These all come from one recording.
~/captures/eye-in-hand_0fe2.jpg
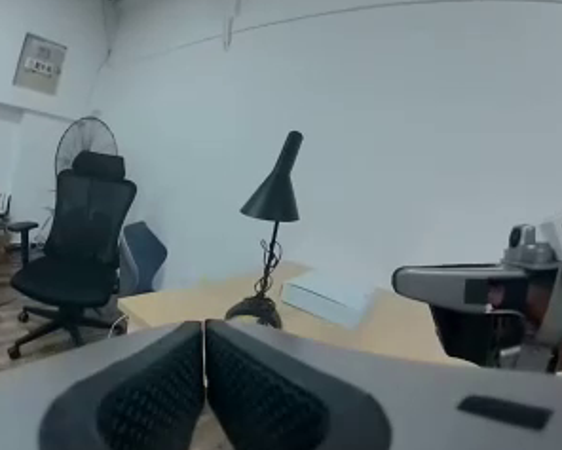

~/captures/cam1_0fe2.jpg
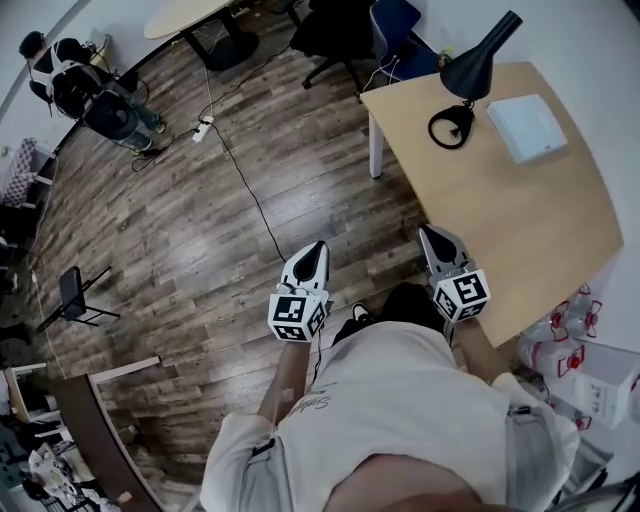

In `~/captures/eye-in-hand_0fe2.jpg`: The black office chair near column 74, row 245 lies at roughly 1.45 meters from the camera.
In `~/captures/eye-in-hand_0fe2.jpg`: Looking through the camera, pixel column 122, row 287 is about 1.11 meters away.
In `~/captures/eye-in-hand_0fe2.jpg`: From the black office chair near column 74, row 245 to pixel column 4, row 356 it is 0.75 meters.
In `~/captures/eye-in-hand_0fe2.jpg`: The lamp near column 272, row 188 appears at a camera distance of 0.69 meters.
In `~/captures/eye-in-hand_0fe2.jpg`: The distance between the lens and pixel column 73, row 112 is 2.33 meters.
